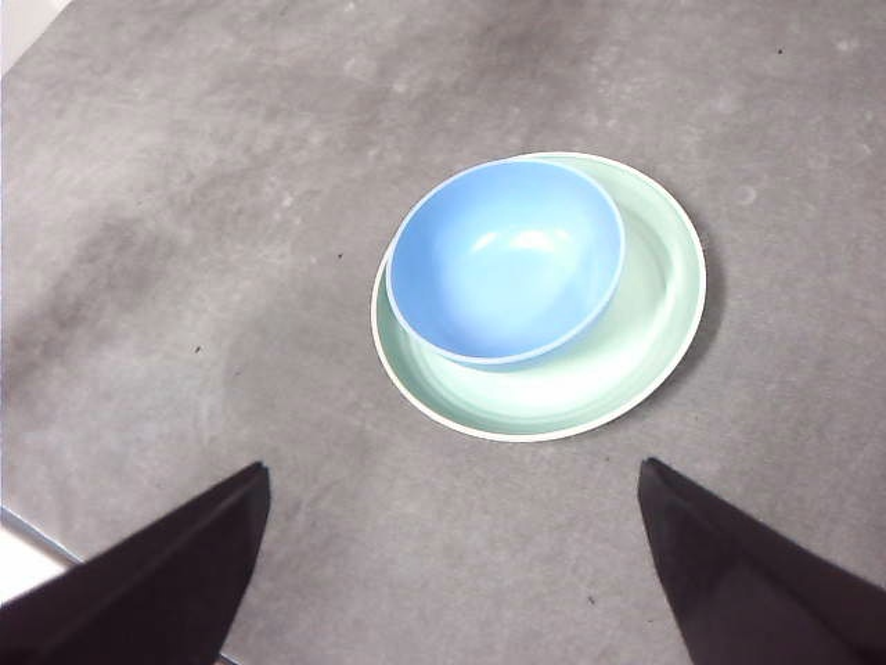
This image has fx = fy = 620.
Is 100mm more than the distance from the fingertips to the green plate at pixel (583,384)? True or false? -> false
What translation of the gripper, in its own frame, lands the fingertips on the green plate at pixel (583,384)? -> 74mm to the right, 86mm down, 218mm forward
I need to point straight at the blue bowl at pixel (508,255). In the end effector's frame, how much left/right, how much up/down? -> 36mm to the right, 32mm down
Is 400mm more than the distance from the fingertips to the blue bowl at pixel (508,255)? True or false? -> true
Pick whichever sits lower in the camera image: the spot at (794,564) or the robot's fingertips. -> the spot at (794,564)
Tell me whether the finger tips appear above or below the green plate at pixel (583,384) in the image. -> below
